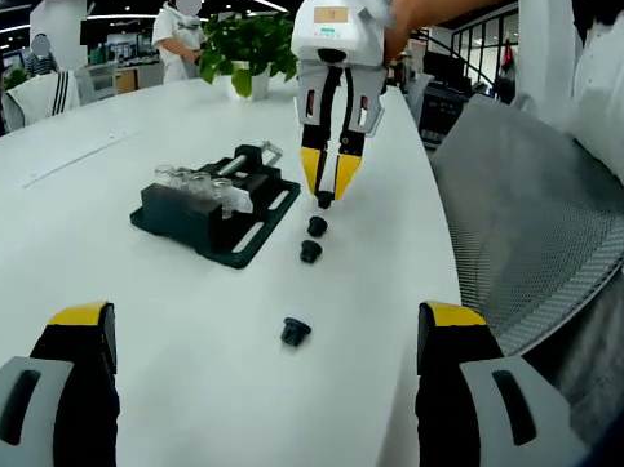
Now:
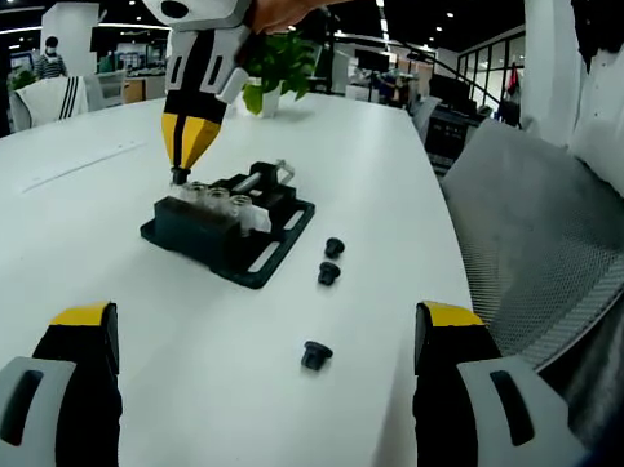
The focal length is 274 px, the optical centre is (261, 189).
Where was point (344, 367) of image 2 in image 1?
[327, 344]
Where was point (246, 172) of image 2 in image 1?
[231, 155]
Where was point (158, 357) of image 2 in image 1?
[146, 337]
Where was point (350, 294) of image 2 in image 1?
[333, 271]
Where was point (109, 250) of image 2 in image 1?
[101, 239]
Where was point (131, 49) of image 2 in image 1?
[121, 40]
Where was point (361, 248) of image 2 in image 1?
[345, 226]
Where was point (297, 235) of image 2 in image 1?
[282, 215]
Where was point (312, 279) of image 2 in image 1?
[293, 256]
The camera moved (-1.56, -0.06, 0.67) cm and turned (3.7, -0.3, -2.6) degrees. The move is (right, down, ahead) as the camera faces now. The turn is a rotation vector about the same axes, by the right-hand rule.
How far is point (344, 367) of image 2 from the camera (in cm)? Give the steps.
Match in image 1: (327, 344)
Lens distortion: too large to triangulate
Depth by eye ≈ 13.9 cm
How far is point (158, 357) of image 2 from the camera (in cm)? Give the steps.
Match in image 1: (146, 337)
Lens distortion: too large to triangulate
Depth by eye ≈ 13.7 cm
